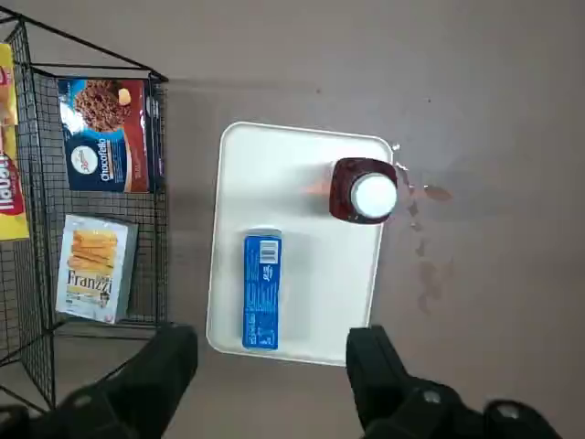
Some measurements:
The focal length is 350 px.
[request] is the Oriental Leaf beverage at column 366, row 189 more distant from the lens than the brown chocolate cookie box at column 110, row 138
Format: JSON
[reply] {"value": false}
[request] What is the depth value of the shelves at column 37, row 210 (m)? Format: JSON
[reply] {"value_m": 0.573}
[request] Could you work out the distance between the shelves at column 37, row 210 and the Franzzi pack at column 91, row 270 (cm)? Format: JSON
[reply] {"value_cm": 14.8}
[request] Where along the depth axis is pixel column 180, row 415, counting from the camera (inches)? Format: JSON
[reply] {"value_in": 24.6}
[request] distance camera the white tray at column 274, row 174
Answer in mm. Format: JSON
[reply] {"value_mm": 556}
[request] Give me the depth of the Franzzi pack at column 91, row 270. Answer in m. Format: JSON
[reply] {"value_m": 0.536}
